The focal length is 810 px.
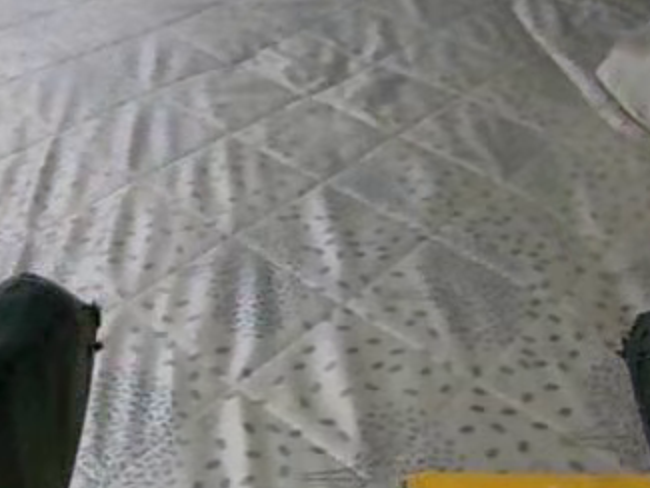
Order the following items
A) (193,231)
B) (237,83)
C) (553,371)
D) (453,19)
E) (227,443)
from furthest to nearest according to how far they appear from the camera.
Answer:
(453,19), (237,83), (193,231), (553,371), (227,443)

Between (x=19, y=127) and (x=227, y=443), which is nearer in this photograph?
(x=227, y=443)

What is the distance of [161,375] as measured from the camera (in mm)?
479

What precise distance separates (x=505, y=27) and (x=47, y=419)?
841mm

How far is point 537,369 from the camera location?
50.2cm

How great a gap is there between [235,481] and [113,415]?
83mm

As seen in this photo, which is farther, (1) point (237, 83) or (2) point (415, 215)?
(1) point (237, 83)

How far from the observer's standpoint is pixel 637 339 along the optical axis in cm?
10.6

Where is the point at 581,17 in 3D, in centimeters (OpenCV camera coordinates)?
(27.2, -23.9, 89.0)

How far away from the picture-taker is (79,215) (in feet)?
1.930

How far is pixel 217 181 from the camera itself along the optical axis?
0.627m

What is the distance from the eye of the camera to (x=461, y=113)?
72.7 cm

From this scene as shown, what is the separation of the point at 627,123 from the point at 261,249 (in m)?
0.364

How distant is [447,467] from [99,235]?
11.39 inches

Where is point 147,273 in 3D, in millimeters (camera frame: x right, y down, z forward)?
(-119, 20, 546)

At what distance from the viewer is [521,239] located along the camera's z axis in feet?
1.962

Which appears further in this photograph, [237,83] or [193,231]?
[237,83]

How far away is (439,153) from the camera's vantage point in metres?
0.678

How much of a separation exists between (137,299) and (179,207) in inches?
3.86

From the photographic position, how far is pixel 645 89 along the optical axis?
0.689 m

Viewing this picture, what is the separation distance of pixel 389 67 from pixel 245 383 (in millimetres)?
407

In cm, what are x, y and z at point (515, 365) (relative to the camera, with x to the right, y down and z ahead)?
(11.7, 7.5, 50.3)

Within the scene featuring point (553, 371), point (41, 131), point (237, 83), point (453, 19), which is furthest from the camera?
point (453, 19)
